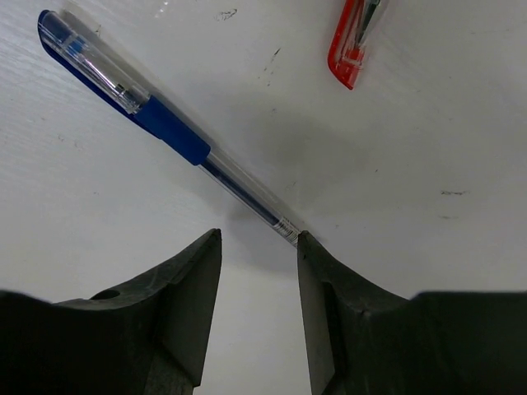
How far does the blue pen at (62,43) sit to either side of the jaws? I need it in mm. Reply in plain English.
Seen from the wrist camera, the blue pen at (62,43) is offset from the fingertips by 59 millimeters left.
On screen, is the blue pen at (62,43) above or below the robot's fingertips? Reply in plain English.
The blue pen at (62,43) appears above the robot's fingertips in the photo.
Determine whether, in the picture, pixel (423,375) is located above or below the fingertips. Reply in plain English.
In the picture, pixel (423,375) is below the fingertips.
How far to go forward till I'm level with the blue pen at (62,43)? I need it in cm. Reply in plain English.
Along the tool axis, the blue pen at (62,43) sits beyond the tool tip by 1.9 centimeters.
